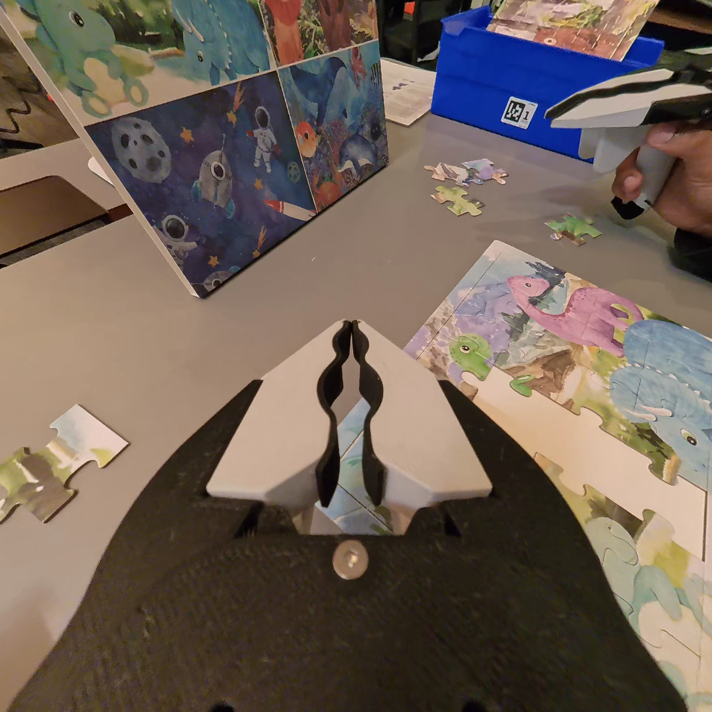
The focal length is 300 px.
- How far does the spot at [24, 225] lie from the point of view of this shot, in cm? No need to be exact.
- about 26 centimetres
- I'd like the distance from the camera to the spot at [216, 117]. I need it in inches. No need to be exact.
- about 8 inches
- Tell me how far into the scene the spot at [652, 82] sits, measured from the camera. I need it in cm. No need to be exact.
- about 25 centimetres
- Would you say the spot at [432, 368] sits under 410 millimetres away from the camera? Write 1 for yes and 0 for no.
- 1
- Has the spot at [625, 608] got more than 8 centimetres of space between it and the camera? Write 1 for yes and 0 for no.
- 1
